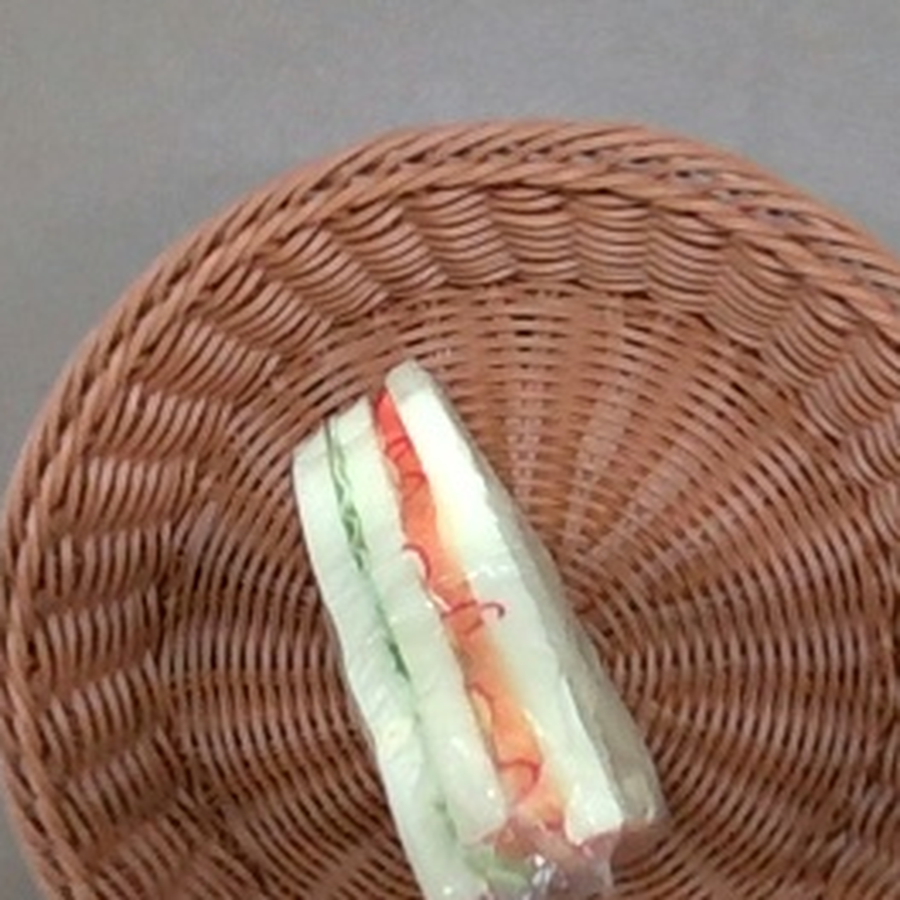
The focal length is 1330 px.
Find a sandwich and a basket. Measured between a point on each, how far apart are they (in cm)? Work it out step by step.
Sandwich: pixel (458, 680), depth ≈ 30.3 cm
Basket: pixel (857, 461), depth ≈ 37.7 cm
Gap in the image plane ≈ 12.6 cm
Depth gap = 37.7 − 30.3 = 7.4 cm
Straight-line distance = √(gap in the image plane² + depth gap²) = √(12.6² + 7.4²) = 14.6 cm
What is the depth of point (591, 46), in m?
0.374
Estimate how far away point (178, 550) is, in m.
0.396
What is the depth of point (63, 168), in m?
0.387
